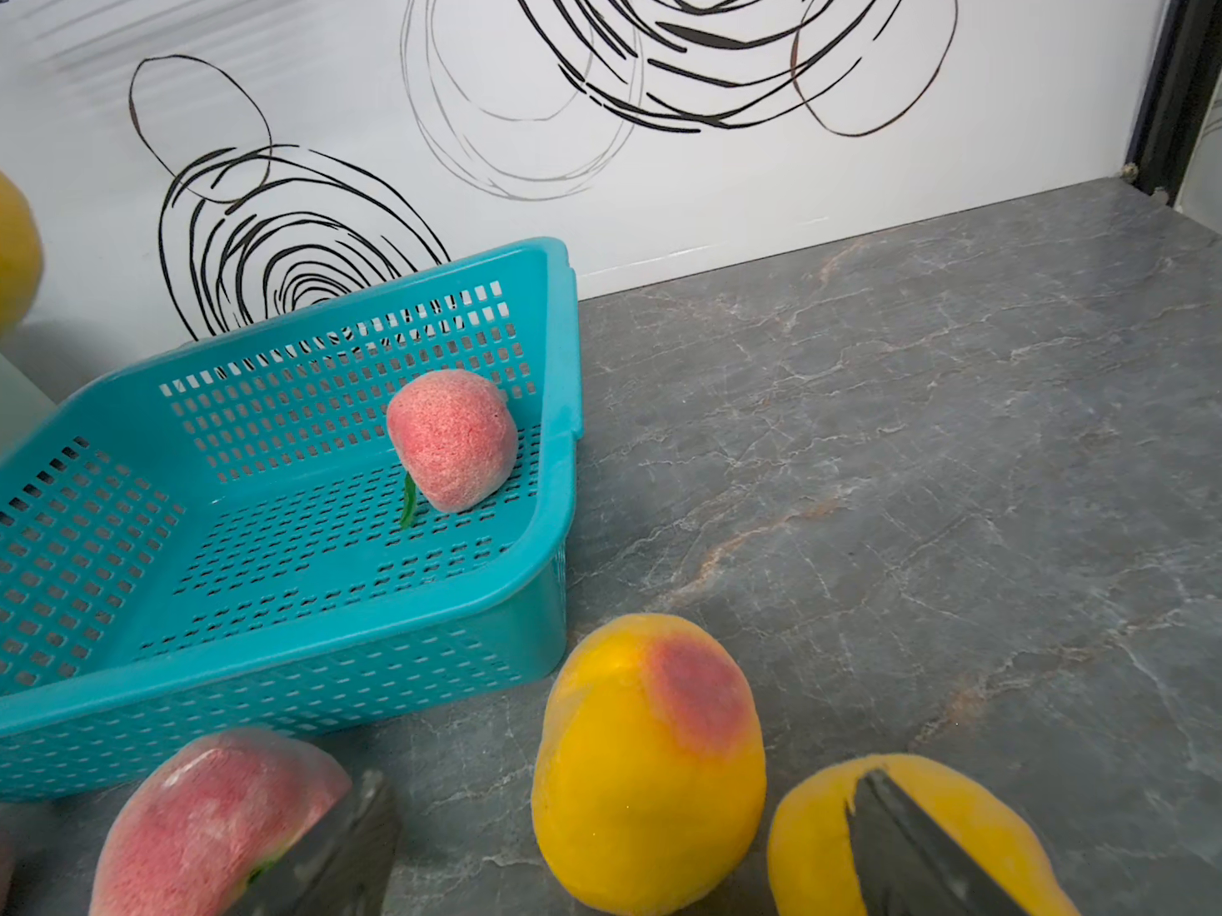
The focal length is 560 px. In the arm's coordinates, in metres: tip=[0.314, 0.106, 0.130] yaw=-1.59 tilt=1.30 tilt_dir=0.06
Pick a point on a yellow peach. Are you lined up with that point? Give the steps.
Yellow peach: pixel (650, 758)
Spot straight below the gripper: (722, 860)
Error right in the picture ≈ -0.013 m
Error up in the picture ≈ 0.018 m
Picture right, in the arm's axes = (cos(yaw), sin(yaw)) = (cos(-1.59), sin(-1.59)) = (-0.019, -1.000)
Picture up, in the arm's axes = (-sin(yaw), cos(yaw)) = (1.000, -0.019)
Move = error right * picture right + error up * picture up = -0.013 * (-0.019, -1.000) + 0.018 * (1.000, -0.019) = (0.018, 0.013) m
Target = tip + move = (0.314, 0.106) + (0.018, 0.013) = (0.332, 0.119) m
Distance to move = sqrt(0.018^2 + 0.013^2) = 0.022 m
Lined up (within 0.02 m)? 0.022 >= 0.02, so no
